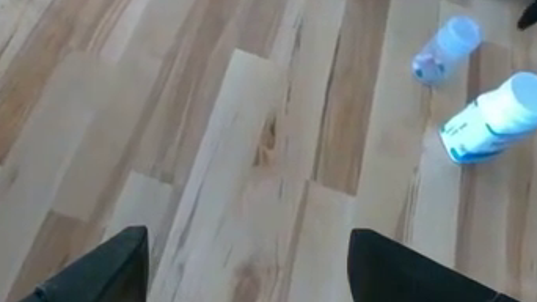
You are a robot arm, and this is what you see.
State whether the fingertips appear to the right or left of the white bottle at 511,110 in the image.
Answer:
left
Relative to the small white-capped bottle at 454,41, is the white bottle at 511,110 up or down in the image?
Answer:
down
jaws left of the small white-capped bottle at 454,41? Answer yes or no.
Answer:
Yes
